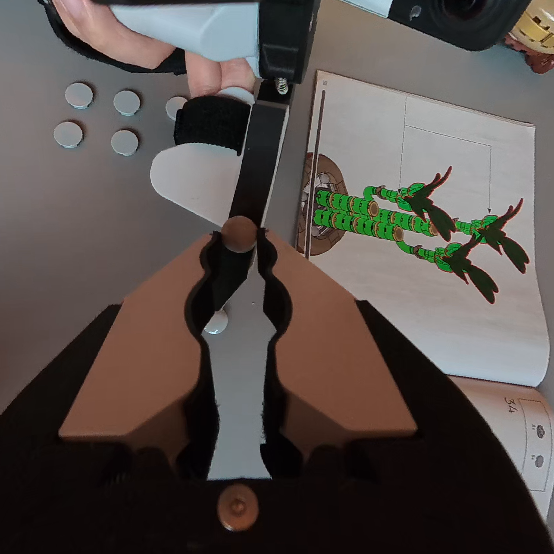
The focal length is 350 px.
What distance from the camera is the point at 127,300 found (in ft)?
0.306

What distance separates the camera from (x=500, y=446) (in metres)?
0.067

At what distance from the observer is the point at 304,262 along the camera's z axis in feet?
0.375

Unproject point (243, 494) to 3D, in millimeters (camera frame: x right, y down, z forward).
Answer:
(-6, 33, 53)

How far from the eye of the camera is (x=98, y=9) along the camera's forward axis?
0.122 m

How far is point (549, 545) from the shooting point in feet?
0.181

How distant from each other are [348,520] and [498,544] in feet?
0.073

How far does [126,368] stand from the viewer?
74 millimetres

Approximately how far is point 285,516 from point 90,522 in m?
0.027

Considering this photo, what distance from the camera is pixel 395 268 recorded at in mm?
235

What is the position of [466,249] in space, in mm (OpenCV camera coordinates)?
(128, -20, 254)

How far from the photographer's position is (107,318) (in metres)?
0.087

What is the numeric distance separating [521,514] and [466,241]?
0.743 feet

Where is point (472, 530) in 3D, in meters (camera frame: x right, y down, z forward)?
(0.028, 0.037, 0.055)

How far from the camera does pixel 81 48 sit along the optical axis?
14.6 cm
